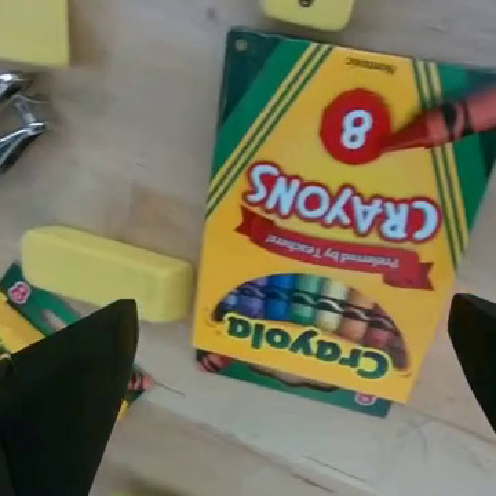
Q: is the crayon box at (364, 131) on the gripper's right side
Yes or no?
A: yes
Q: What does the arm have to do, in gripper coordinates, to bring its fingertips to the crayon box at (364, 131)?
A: right: 14mm, up: 43mm, forward: 16mm
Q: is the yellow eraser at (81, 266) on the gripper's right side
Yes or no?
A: no
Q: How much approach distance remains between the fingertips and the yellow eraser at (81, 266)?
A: 40mm
